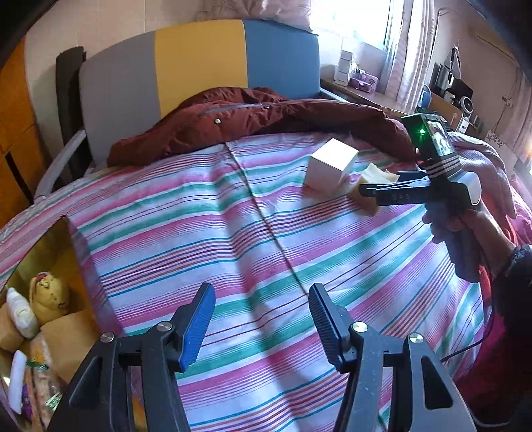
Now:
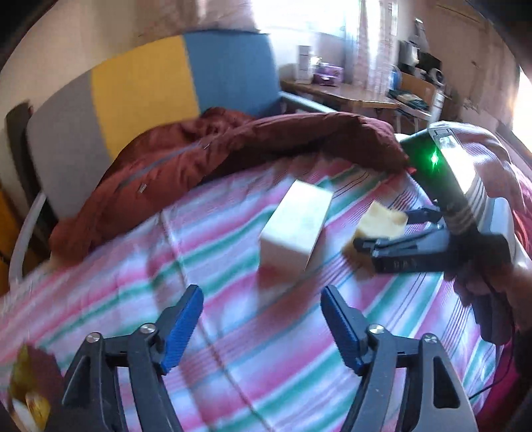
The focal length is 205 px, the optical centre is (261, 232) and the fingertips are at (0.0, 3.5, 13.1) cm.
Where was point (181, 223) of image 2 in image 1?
[243, 151]
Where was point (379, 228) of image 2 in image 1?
[378, 180]
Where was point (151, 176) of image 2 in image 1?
[226, 114]
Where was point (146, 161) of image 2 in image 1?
[221, 104]
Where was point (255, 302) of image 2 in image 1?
[299, 203]
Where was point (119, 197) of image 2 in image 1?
[200, 121]
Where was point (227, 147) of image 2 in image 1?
[282, 111]
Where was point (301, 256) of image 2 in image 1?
[335, 174]
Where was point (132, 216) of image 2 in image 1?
[206, 138]
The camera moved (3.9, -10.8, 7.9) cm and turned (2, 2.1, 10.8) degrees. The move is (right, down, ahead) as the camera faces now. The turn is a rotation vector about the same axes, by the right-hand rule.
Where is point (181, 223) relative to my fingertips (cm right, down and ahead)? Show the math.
In image 1: (243, 151)
Lens distortion: too large to triangulate
Estimated depth ≈ 26.5 cm
Right of the camera ≈ -10.9 cm
Down from the camera ≈ -1.3 cm
From the fingertips = (right, down, depth) - fingertips = (-10.9, -1.3, 26.5) - (0.0, 3.5, 13.1) = (-10.9, -4.8, 13.4) cm
If I closed now, would that point be between the fingertips? no
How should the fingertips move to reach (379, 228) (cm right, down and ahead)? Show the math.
In image 1: (378, 180)
Lens distortion: too large to triangulate
Estimated depth ≈ 20.6 cm
Right of the camera ≈ 13.4 cm
Down from the camera ≈ -0.4 cm
From the fingertips = (right, down, depth) - fingertips = (13.4, -0.4, 20.6) - (0.0, 3.5, 13.1) = (13.4, -3.9, 7.5) cm
If I closed now, would that point be between the fingertips? no
